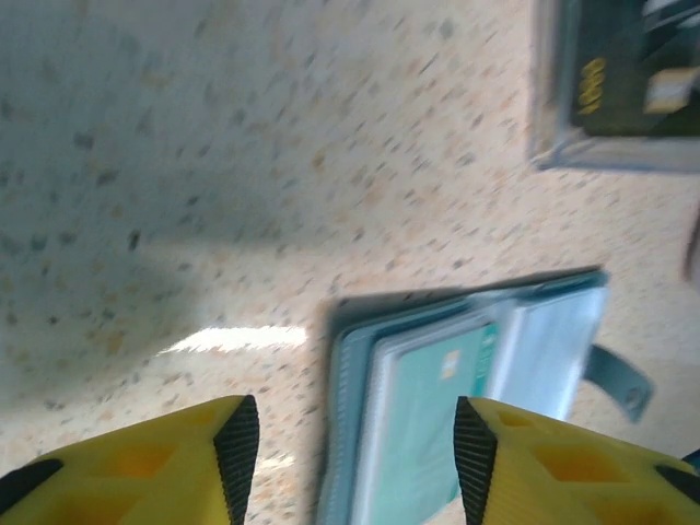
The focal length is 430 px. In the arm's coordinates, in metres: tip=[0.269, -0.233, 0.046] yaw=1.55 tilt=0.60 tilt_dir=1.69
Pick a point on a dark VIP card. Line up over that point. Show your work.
Dark VIP card: at (638, 49)
Spot straight below the gripper: (283, 339)
Error right in the image ≈ 0.104 m
Error up in the image ≈ 0.077 m
Image right, in the arm's axes = (cos(yaw), sin(yaw)) = (cos(1.55), sin(1.55)) = (0.021, 1.000)
Image up, in the arm's axes = (-sin(yaw), cos(yaw)) = (-1.000, 0.021)
Move = error right × image right + error up × image up = 0.104 × (0.021, 1.000) + 0.077 × (-1.000, 0.021) = (-0.075, 0.106) m
New position = tip + move = (0.269, -0.233) + (-0.075, 0.106) = (0.194, -0.127) m
Length of the move = √((-0.075)² + 0.106²) = 0.130 m
Already lined up (within 0.02 m)? 0.130 ≥ 0.02, so no
